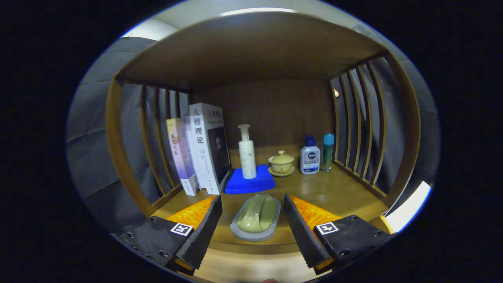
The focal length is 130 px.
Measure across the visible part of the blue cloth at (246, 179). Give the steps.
Real size ≈ 12.7 cm
Endpoints: (227, 183), (272, 176)
Size in pixels = √((272 - 227)² + (183 - 176)²) = 46 px
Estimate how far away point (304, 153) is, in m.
0.362
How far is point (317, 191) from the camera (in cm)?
27.6
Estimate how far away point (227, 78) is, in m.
0.340
